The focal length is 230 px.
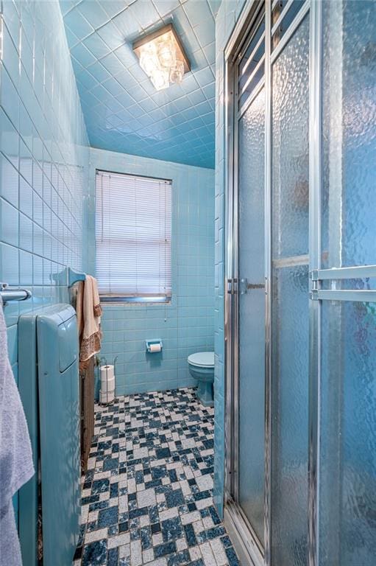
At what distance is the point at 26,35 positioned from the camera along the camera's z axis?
0.75 meters

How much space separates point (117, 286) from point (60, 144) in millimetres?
1434

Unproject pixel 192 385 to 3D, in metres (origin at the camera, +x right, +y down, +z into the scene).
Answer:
(0.05, 1.17, 2.61)

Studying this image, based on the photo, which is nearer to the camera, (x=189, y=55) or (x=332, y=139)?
(x=332, y=139)

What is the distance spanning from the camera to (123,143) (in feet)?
7.35

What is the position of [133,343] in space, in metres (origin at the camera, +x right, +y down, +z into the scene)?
(-0.58, 0.64, 2.42)

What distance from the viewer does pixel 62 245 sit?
4.18ft

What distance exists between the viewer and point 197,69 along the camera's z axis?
1491 millimetres

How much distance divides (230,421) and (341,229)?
1.02 metres

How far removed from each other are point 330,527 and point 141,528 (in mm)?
960

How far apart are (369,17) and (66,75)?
152 centimetres

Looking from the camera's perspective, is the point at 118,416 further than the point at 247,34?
Yes

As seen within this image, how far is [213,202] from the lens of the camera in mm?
2713

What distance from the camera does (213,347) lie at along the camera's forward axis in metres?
2.68

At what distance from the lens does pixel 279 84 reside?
81 cm

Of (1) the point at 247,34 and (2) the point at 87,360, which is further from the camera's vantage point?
(2) the point at 87,360

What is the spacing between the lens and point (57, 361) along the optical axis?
29.5 inches

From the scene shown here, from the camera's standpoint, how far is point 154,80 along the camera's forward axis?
1483 millimetres

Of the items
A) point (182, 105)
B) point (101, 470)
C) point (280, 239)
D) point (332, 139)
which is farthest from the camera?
point (182, 105)

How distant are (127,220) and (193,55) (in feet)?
4.77

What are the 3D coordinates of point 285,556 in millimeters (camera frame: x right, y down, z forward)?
(327, 912, 757)

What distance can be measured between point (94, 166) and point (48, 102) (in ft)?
4.68

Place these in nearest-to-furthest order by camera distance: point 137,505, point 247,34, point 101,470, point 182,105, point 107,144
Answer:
point 247,34
point 137,505
point 101,470
point 182,105
point 107,144
